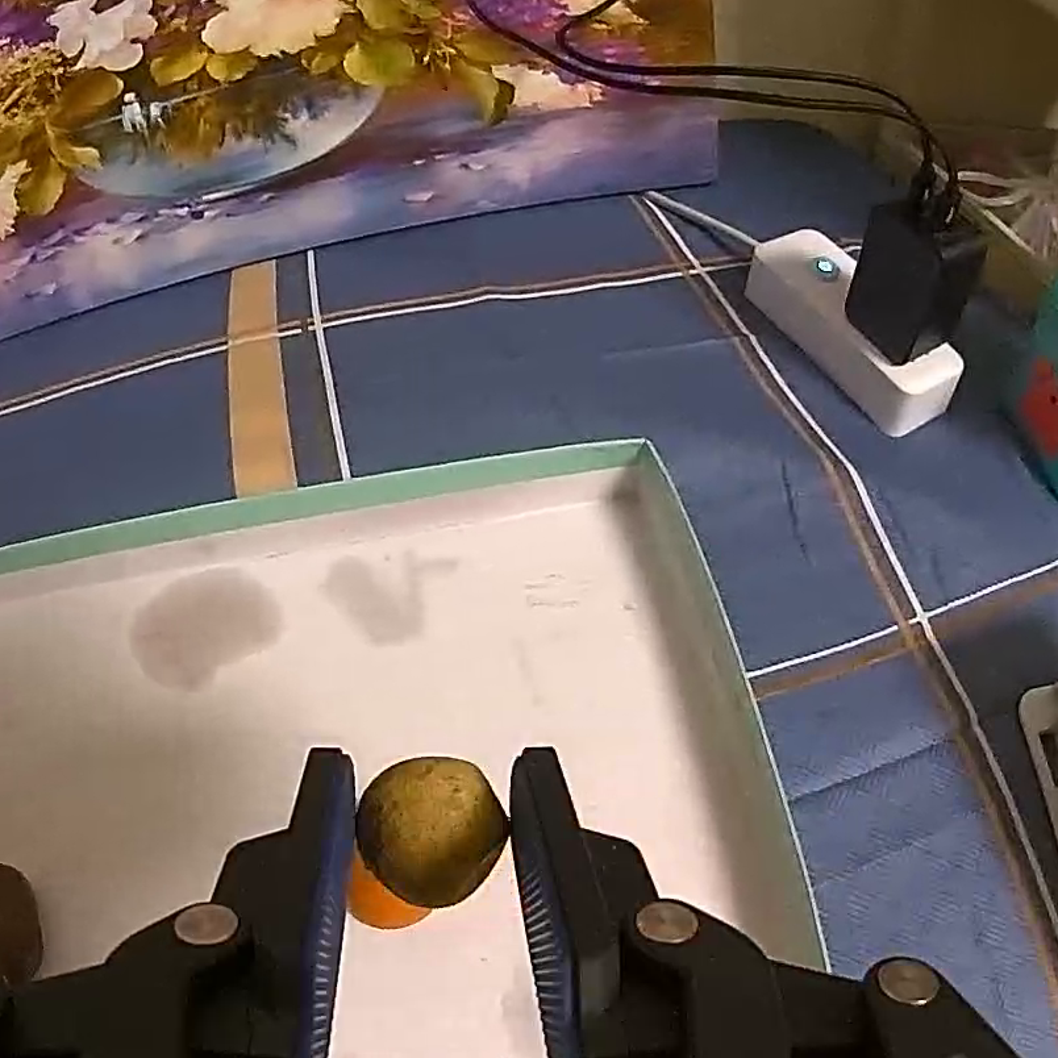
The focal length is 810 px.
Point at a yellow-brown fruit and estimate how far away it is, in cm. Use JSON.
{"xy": [433, 825], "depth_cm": 11.1}
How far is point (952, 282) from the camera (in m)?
0.26
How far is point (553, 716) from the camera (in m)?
0.26
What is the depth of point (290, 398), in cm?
34.5
